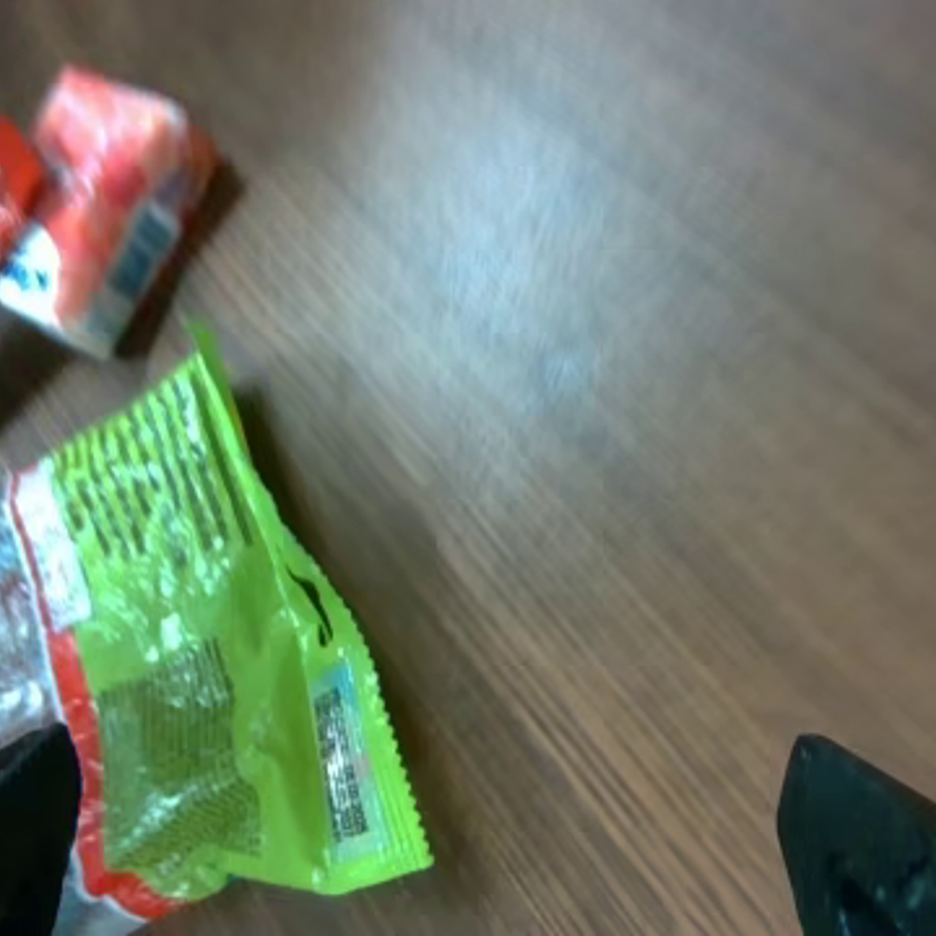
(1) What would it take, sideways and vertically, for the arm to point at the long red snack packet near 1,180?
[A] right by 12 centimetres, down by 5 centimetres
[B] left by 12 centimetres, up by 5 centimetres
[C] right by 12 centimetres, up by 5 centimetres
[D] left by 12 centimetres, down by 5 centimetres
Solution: B
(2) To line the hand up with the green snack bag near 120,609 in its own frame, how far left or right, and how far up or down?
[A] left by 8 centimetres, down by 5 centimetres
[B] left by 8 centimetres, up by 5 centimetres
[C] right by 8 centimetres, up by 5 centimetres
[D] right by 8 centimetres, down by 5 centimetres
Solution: A
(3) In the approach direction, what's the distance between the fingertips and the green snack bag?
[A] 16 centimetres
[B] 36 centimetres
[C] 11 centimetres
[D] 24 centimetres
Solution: C
